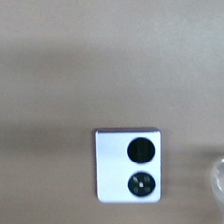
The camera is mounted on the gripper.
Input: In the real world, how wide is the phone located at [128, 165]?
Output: 7.6 centimeters
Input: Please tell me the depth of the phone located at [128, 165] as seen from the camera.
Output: 43.4 centimeters
